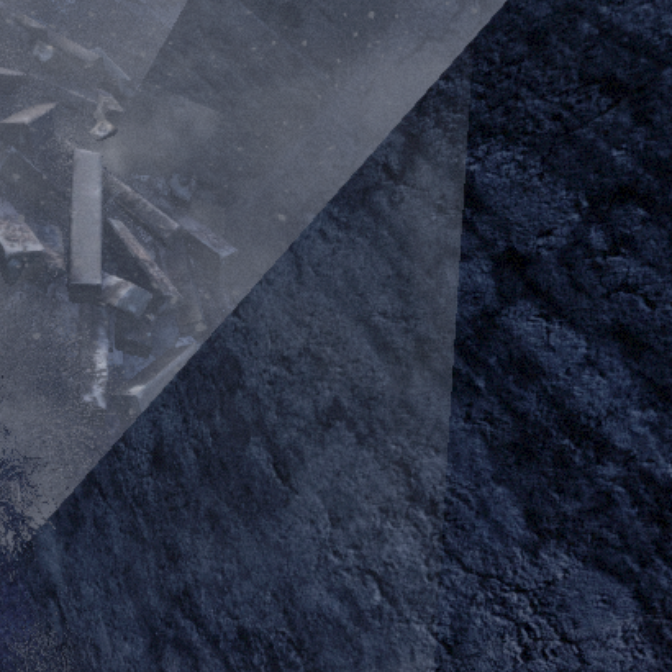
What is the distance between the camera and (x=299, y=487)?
166 cm

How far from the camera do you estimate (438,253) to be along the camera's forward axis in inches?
54.7

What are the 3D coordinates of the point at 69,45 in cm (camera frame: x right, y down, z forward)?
(-300, -327, 542)

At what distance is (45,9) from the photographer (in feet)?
20.4

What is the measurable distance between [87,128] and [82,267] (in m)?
2.19

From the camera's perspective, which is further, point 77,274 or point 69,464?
point 77,274

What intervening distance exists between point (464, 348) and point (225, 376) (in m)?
0.85

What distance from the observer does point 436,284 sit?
1396 mm

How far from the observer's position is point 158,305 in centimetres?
403

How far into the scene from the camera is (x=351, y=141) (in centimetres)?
442

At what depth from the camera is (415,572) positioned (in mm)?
1458

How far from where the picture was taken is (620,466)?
1.19 meters

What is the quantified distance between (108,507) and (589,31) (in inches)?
91.0

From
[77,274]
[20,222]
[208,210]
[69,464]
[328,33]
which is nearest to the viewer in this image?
[69,464]

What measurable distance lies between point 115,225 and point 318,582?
3487mm

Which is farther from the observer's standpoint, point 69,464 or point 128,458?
point 69,464

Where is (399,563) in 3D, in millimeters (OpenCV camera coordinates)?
(162, 603, 1483)

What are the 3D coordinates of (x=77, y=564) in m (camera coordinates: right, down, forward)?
(-1.15, 1.01, 2.33)

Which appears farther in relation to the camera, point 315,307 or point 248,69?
point 248,69

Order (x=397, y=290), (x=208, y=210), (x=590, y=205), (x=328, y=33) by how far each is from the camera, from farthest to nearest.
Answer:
(x=208, y=210)
(x=328, y=33)
(x=397, y=290)
(x=590, y=205)

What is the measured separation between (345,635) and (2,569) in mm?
1951

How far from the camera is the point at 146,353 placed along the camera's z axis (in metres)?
3.94

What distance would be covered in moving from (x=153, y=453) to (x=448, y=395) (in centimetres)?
123
